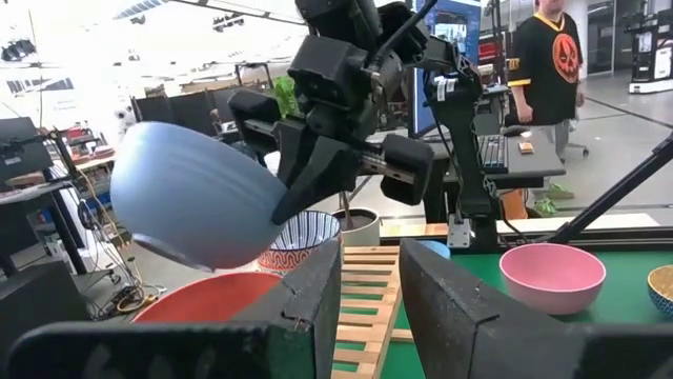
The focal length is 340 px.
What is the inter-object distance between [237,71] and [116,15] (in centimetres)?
153.9

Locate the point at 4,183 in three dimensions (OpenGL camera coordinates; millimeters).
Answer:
(-2463, 67, -2483)

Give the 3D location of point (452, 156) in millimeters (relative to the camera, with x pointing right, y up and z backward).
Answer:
(224, 72, -676)

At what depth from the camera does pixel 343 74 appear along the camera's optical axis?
251mm

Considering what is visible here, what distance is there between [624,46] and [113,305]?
6.913 metres

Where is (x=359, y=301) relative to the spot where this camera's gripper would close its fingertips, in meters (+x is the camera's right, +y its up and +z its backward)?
(0.014, -0.114, -0.307)

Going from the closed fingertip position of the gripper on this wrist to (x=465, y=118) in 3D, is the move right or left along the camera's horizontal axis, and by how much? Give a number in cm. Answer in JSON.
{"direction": "right", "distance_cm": 21.2}

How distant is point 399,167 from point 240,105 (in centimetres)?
15.4

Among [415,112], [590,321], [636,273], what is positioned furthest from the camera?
[415,112]

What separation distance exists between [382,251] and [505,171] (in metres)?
0.750

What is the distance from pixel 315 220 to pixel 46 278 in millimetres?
2353

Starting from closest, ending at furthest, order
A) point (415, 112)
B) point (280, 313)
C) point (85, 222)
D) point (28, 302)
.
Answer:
1. point (280, 313)
2. point (415, 112)
3. point (28, 302)
4. point (85, 222)

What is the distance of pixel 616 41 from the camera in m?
4.878

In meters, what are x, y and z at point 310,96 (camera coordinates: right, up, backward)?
(-0.024, 0.080, -0.281)

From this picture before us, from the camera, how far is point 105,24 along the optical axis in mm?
4128

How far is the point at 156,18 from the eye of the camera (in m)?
4.394

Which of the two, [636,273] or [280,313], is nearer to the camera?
[280,313]

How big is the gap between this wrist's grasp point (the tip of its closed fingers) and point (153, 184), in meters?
0.171

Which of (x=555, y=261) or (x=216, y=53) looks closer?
(x=555, y=261)

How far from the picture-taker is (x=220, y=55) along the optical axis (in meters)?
4.724

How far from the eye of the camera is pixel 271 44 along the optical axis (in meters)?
4.881

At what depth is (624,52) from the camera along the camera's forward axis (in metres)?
4.875

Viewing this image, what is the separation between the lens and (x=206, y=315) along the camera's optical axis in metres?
0.331

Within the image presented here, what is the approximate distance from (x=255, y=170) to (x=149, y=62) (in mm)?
5188

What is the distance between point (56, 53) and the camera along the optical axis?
12.503 feet

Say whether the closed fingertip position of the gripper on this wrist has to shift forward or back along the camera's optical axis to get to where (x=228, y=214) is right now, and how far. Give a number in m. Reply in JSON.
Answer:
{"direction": "forward", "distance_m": 0.124}
